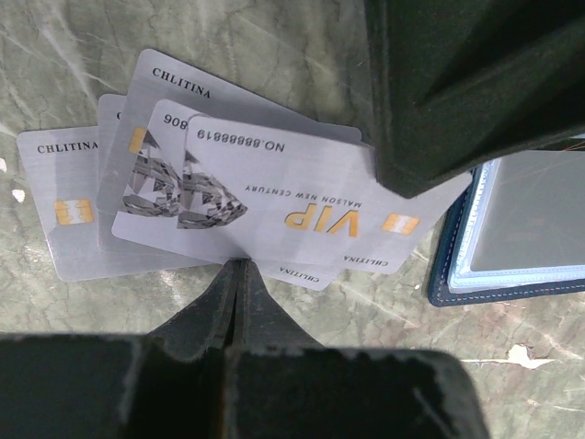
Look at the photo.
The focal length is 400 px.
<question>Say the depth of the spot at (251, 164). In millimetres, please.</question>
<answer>Roughly 123 mm.</answer>
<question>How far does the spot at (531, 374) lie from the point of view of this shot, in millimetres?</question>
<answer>Roughly 229 mm.</answer>
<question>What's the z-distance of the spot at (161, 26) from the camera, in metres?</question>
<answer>Roughly 0.111 m.</answer>
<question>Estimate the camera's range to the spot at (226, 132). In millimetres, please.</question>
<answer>Roughly 116 mm.</answer>
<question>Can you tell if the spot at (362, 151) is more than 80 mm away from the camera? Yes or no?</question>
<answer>Yes.</answer>
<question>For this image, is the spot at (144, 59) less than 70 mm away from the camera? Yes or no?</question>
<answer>No.</answer>
